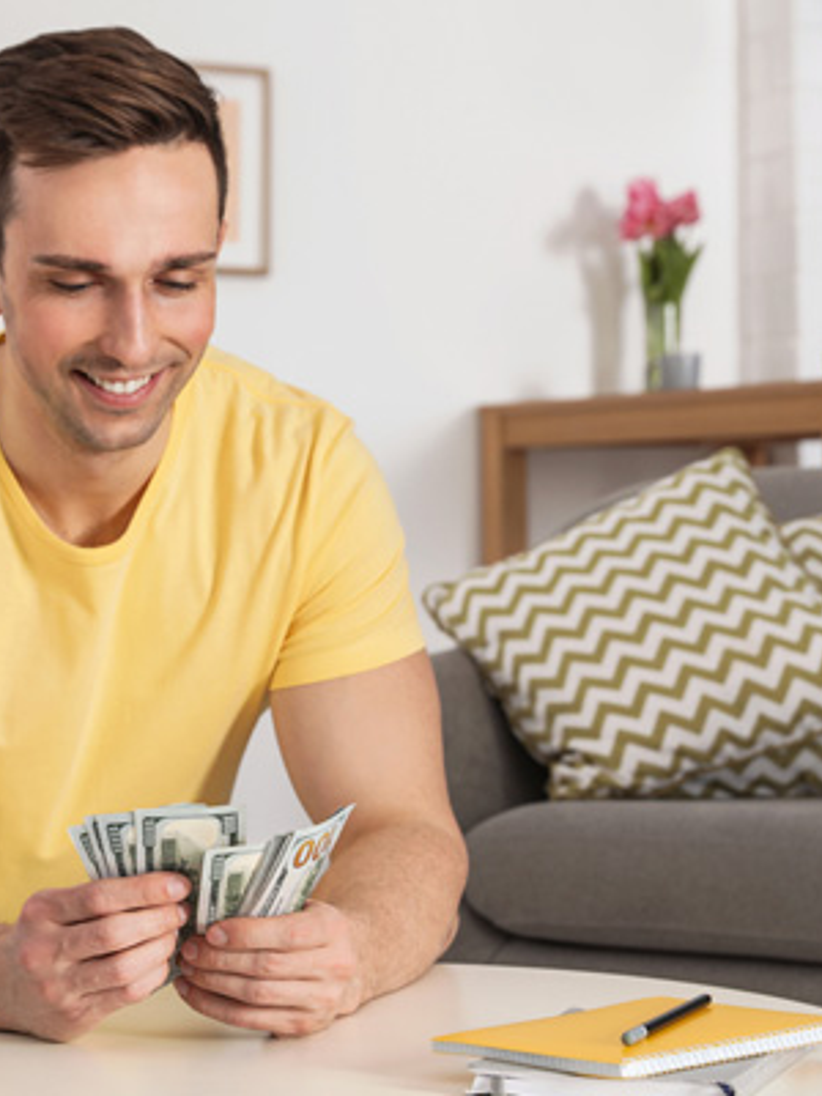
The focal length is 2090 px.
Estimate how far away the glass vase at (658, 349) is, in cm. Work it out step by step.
Edge pixels: (662, 303), (662, 388)
Actual span parallel to the image plane ≈ 20.6 cm
Span in the image = 388 − 303 = 85 px
Depth = focal length × actual span / span in the image = 2090 × 20.6 / 85 = 506.5 cm
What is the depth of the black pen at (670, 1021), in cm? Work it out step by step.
Edge pixels: (620, 1042), (711, 996)
Actual span parallel to the image plane ≈ 6.1 cm
Span in the image = √((711 − 620)² + (1042 − 996)²) = 102 px
Depth = focal length × actual span / span in the image = 2090 × 6.1 / 102 = 125.0 cm
